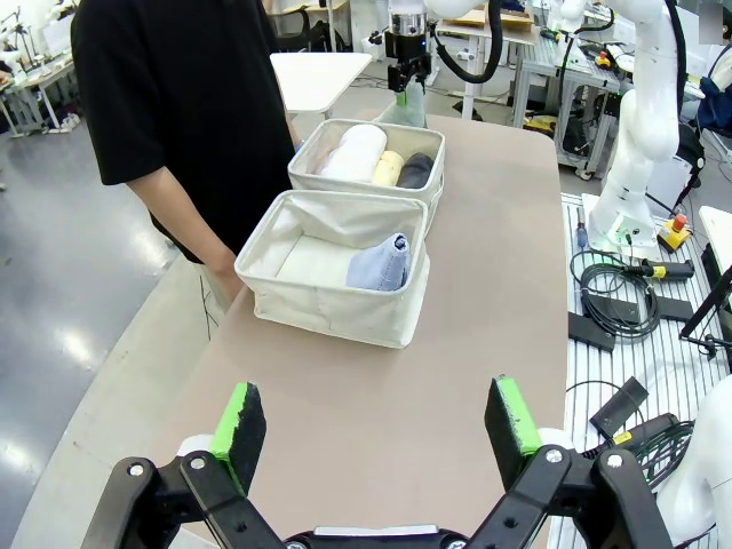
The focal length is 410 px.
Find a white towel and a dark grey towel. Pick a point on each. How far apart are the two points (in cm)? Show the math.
White towel: pixel (351, 162), depth: about 78.2 cm
Dark grey towel: pixel (418, 168), depth: about 85.4 cm
Offset in the image plane: about 13.9 cm
Depth offset = 85.4 - 78.2 = 7.2 cm
Total distance = sqrt(offset in the image plane^2 + depth offset^2) = sqrt(13.9^2 + 7.2^2) = 15.7 cm
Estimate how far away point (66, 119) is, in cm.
361.4
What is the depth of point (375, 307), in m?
0.592
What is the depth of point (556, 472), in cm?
9.2
